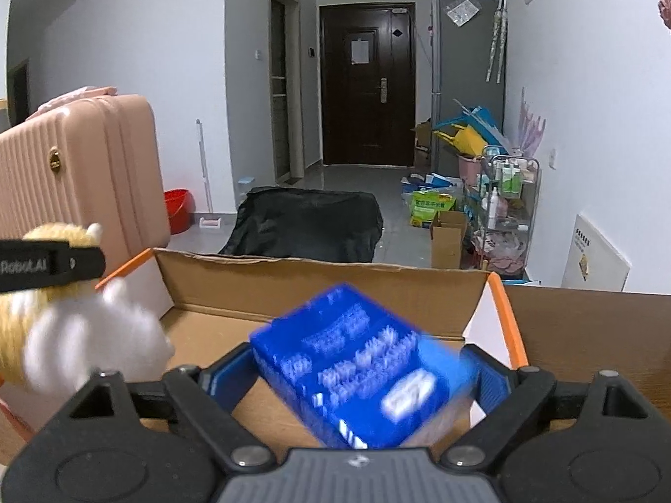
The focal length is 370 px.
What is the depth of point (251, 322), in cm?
34.1
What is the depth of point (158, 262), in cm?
33.8
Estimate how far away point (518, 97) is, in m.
2.011
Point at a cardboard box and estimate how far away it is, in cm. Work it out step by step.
Position in the image: (450, 225)
Edges: (431, 240), (463, 240)
Span in pixels = 463 − 431 = 32 px
Physical span ≈ 17.4 cm
Depth = focal length × physical span ÷ span in pixels = 370 × 17.4 ÷ 32 = 201.2 cm
